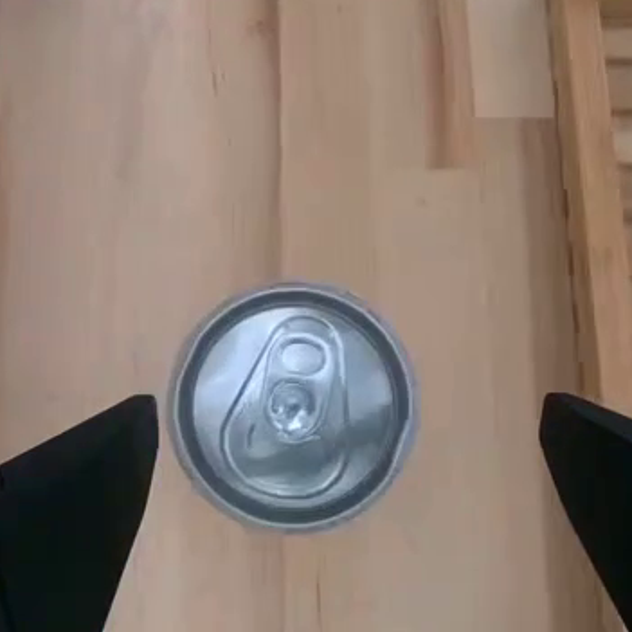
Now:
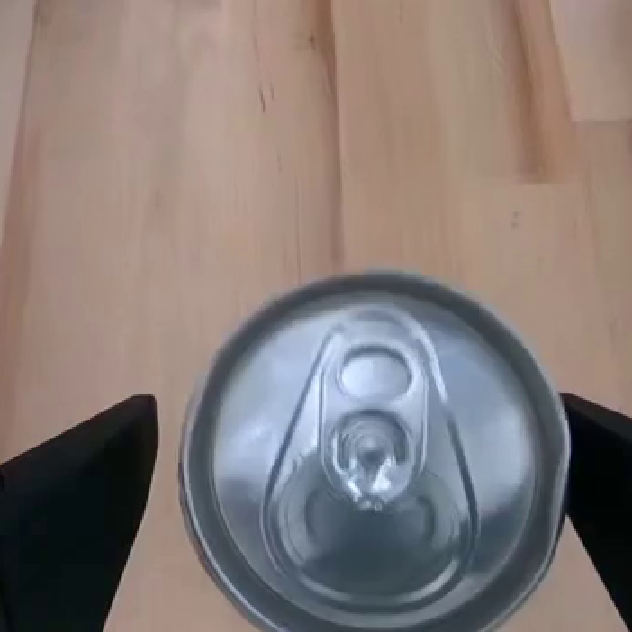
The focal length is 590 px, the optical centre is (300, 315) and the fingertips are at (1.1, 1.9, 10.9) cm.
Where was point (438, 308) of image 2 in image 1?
[348, 319]
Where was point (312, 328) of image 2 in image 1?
[263, 322]
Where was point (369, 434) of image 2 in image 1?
[292, 394]
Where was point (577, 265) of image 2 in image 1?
[468, 241]
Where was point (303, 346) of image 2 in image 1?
[257, 334]
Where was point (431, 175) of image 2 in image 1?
[357, 160]
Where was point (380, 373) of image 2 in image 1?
[306, 356]
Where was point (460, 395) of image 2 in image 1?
[353, 375]
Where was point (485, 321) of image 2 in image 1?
[376, 332]
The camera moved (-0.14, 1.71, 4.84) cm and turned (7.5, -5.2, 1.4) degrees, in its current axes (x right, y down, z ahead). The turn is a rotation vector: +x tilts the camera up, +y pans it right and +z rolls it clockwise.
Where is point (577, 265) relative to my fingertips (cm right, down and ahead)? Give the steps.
Match in image 1: (468, 241)
Lens distortion: small
With the camera's turn undone = (468, 241) rotated by (-7.5, 5.2, -1.4) degrees = (525, 313)
Parallax in x = 525 - 577 = -52 px
Pixels from centre = 525 - 300 = 225 px
Depth = (focal length * move right - pixels from centre * move ahead) / parallax = (590 * (-0.14) - 225 * 4.84) / (-52) = (-82.6 - 1089) / (-52) = -1171.6 / (-52) = 22.5 cm
Right of the camera = (x - centre x) * depth / focal length = (577 - 300) * 22.5 / 590 = 10.6 cm
Down from the camera = (y - centre y) * depth / focal length = (265 - 315) * 22.5 / 590 = -1.9 cm
From the fingertips = (right, down, depth) - fingertips = (10.6, -1.9, 22.5) - (1.1, 1.9, 10.9) = (9.5, -3.8, 11.6) cm
If I closed now, would that point be between the fingertips? no
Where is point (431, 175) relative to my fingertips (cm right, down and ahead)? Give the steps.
Match in image 1: (357, 160)
Lens distortion: small
With the camera's turn undone = (357, 160) rotated by (-7.5, 5.2, -1.4) degrees = (407, 237)
Parallax in y = 237 - 175 = 62 px
Pixels from centre = 237 - 315 = -78 px
Depth = (focal length * move down - pixels from centre * move ahead) / parallax = (590 * 1.71 - (-78) * 4.84) / 62 = (1008.9 - (-377.52)) / 62 = 1386.42 / 62 = 22.4 cm
Right of the camera = (x - centre x) * depth / focal length = (431 - 300) * 22.4 / 590 = 5.0 cm
Down from the camera = (y - centre y) * depth / focal length = (175 - 315) * 22.4 / 590 = -5.3 cm
From the fingertips = (right, down, depth) - fingertips = (5.0, -5.3, 22.4) - (1.1, 1.9, 10.9) = (3.9, -7.2, 11.5) cm
If I closed now, would that point be between the fingertips? no
